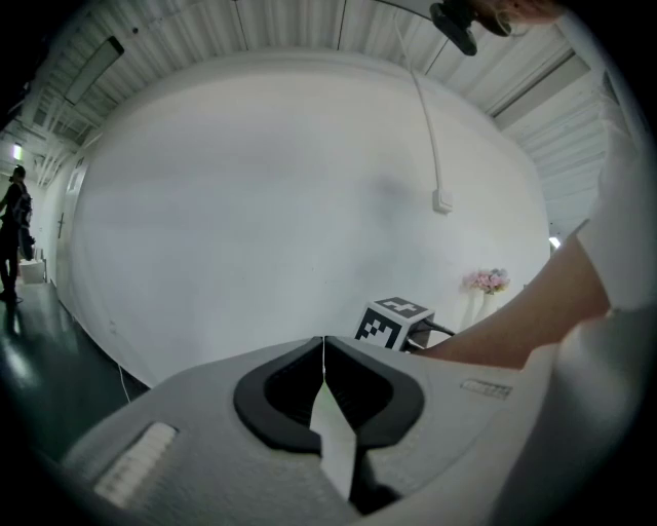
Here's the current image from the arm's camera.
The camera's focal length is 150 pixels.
[request] Tell me how far into the scene the point at (418, 321) sits, measured from the camera. Use centimeters. A rough figure will do. Digits only.
[reply] 15
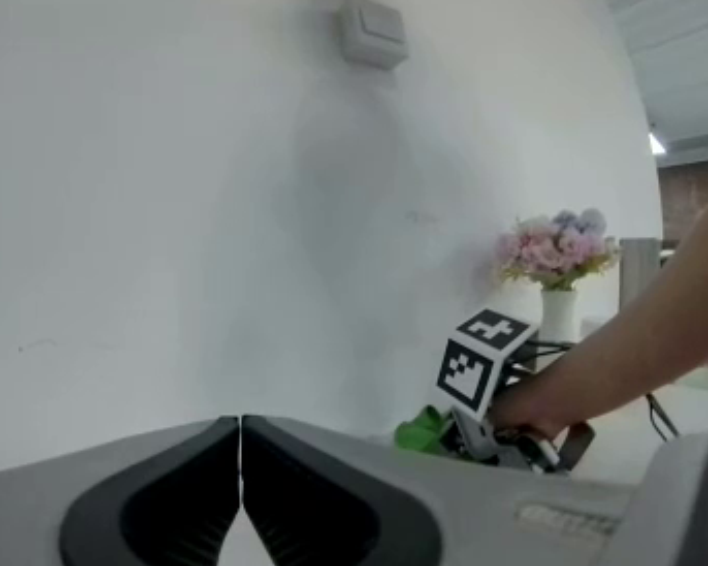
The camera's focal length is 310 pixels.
[request] Tell me how far into the scene the point at (459, 32) sits, measured from the camera. Use centimeters. A rough figure will do. Digits only.
[reply] 52
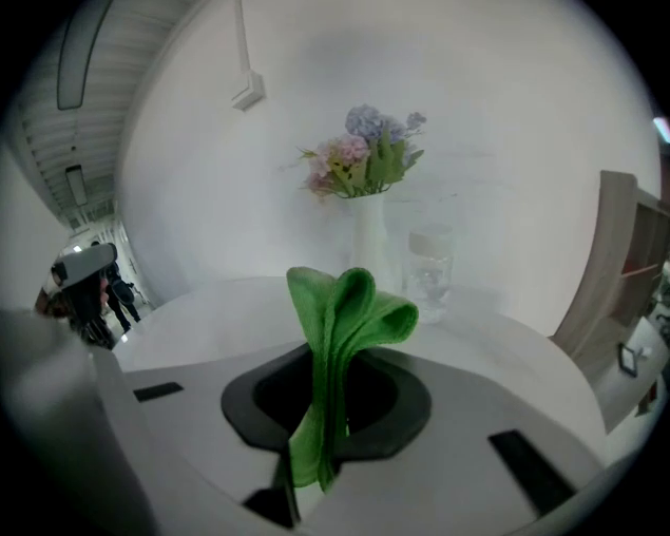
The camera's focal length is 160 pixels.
[request] Tell me how far into the scene the point at (227, 157) sits, measured from the camera. Use centimeters. A rough figure will do. Digits only.
[reply] 38
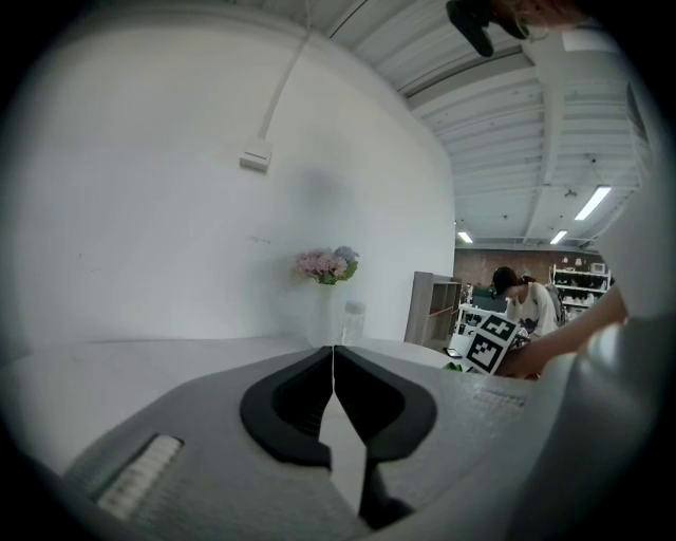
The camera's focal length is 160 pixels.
[request] Tell me how far into the scene the point at (423, 236) sits, measured from the camera. Use centimeters. A rough figure will do. Digits only.
[reply] 107
